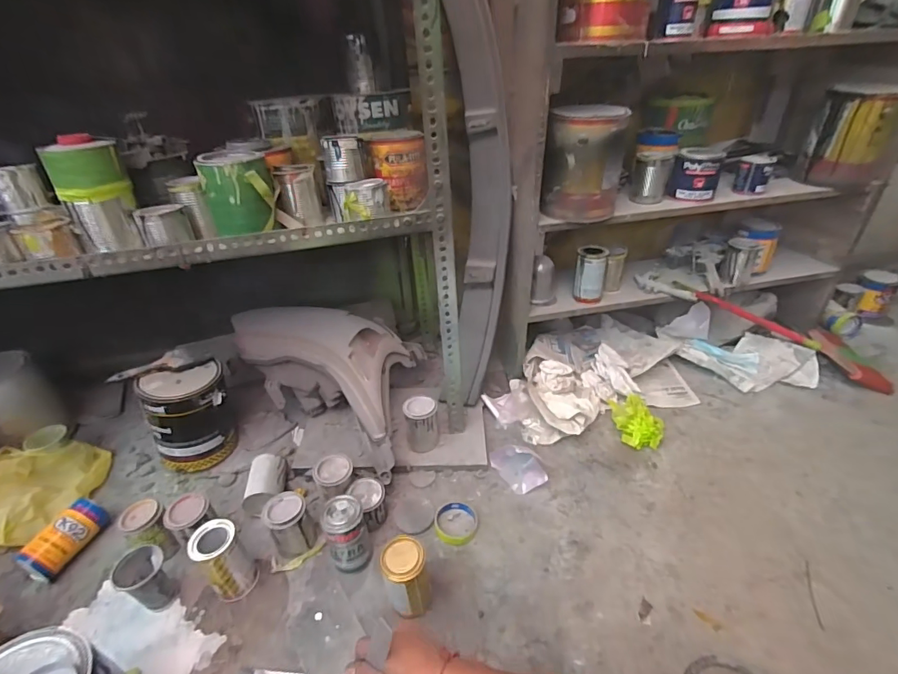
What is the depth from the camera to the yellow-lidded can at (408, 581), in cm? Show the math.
Opposite edges: (399, 535), (412, 618)
True size across the line of sight ≈ 13.6 cm
Apparent size = √((412 − 399)² + (618 − 535)²) = 84 px
Focal length ≈ 450 px
Distance = focal length × true size / apparent size = 450 × 13.6 / 84 = 72.9 cm
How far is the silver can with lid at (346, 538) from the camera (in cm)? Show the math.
Opposite edges: (335, 496), (356, 571)
True size across the line of sight ≈ 13.9 cm
Apparent size = √((356 − 335)² + (571 − 496)²) = 78 px
Distance = focal length × true size / apparent size = 450 × 13.9 / 78 = 80.2 cm
